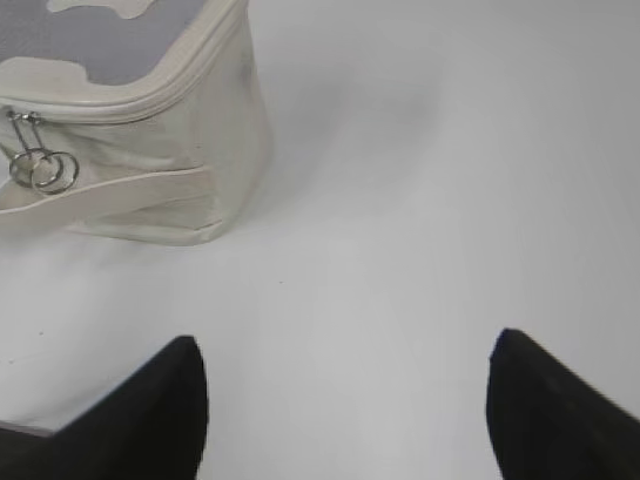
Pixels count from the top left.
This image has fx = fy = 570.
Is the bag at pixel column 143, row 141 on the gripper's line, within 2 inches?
no
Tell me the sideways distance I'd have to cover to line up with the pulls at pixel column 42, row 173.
left: 18.5 centimeters
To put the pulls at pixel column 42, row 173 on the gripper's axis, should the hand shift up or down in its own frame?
down
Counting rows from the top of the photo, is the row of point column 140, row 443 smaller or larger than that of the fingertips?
larger
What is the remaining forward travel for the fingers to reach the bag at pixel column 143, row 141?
approximately 23.5 centimeters
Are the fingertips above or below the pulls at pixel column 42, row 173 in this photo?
below
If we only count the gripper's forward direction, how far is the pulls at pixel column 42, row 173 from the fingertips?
approximately 25.3 centimeters
